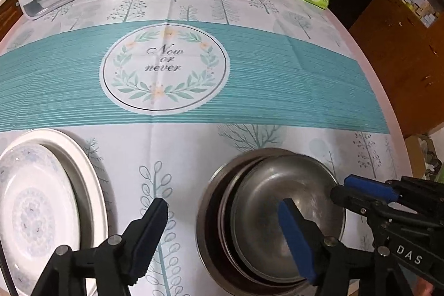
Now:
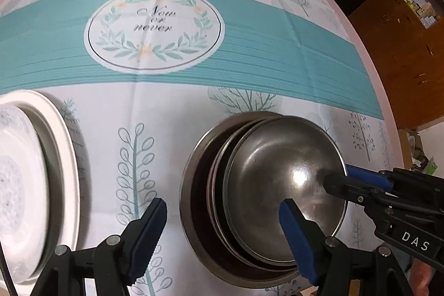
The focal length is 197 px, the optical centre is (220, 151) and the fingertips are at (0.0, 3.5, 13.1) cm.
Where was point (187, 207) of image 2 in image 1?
[201, 235]
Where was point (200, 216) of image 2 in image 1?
[213, 243]
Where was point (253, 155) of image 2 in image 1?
[259, 187]
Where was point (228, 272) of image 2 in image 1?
[239, 289]
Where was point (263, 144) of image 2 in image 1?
[268, 177]
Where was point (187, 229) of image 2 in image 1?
[202, 254]
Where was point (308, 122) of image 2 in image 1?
[308, 158]
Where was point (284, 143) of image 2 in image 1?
[287, 176]
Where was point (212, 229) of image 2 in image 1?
[223, 253]
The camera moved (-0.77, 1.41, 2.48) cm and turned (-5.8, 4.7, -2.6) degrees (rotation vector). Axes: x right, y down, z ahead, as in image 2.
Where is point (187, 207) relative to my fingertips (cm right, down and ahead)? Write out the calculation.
In image 1: (201, 235)
Lens distortion: small
Without the rotation = (201, 235) rotated by (5.8, -4.7, 2.6) degrees = (182, 212)
Shift in x = 182 - 187 = -5 px, too small to triangulate
Depth ~ 12.9 cm
Right of the camera ~ -2.3 cm
Down from the camera ~ 3.8 cm
Offset = (right, down, depth) - fingertips = (-2.3, 3.8, 12.9) - (0.0, 3.5, 13.1) = (-2.3, 0.3, -0.2) cm
Between the fingers? maybe
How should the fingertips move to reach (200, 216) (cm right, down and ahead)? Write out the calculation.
In image 1: (213, 243)
Lens distortion: small
Without the rotation = (213, 243) rotated by (5.8, -4.7, 2.6) degrees = (194, 220)
Shift in x = 194 - 200 = -6 px, too small to triangulate
Depth ~ 13.0 cm
Right of the camera = (x - centre x) * depth / focal length = (200 - 220) * 13.0 / 197 = -1.3 cm
Down from the camera = (y - centre y) * depth / focal length = (216 - 151) * 13.0 / 197 = 4.3 cm
Offset = (right, down, depth) - fingertips = (-1.3, 4.3, 13.0) - (0.0, 3.5, 13.1) = (-1.3, 0.8, -0.1) cm
Between the fingers? yes
